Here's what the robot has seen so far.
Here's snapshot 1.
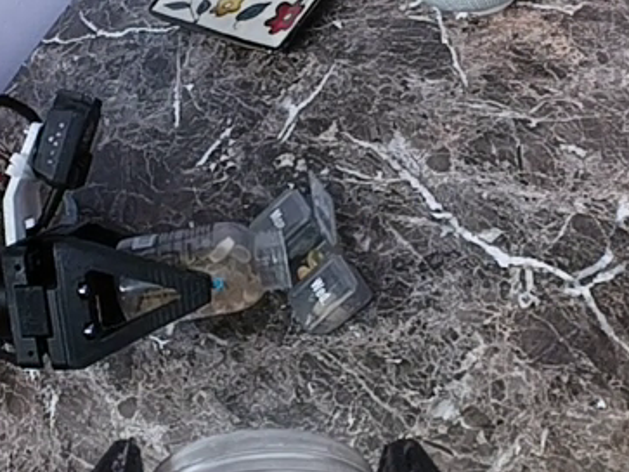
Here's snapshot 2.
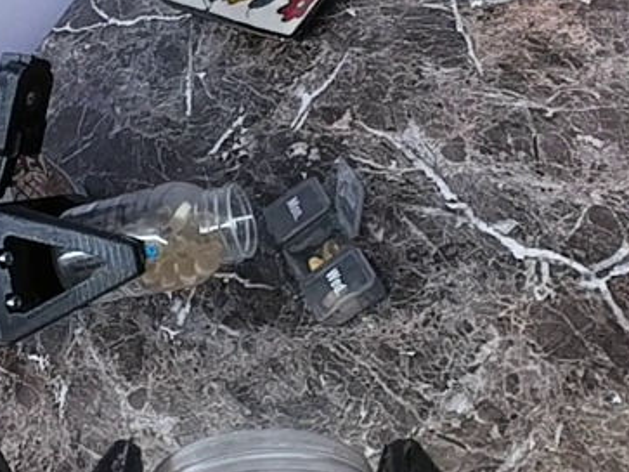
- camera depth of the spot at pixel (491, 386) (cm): 27.9
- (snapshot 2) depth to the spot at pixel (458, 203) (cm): 32.8
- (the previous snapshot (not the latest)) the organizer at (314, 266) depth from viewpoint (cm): 33.2
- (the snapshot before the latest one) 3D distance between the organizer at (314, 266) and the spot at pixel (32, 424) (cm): 26.6
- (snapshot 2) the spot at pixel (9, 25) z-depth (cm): 68.9
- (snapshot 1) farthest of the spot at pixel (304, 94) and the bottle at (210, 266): spot at pixel (304, 94)
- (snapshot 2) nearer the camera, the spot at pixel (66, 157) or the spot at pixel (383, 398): spot at pixel (383, 398)
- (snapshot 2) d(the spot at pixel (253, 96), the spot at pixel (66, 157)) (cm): 21.9
